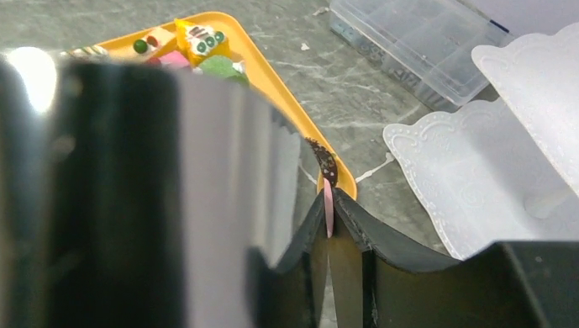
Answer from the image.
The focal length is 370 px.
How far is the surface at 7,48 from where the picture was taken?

Its depth is about 16.2 inches.

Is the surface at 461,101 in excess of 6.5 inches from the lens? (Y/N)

Y

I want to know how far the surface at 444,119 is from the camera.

It's 15.3 inches away.

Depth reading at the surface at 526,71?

I'd estimate 10.5 inches.

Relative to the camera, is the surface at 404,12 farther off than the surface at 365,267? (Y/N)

Y

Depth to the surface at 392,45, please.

That's 16.1 inches.

